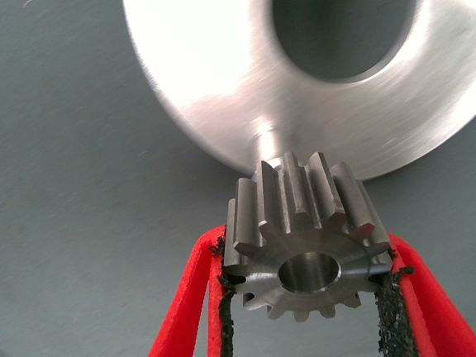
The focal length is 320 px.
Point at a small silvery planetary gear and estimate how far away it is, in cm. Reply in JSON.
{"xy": [307, 240], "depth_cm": 7.4}
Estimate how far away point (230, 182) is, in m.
0.139
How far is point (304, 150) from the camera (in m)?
0.129
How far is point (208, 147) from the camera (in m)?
0.125
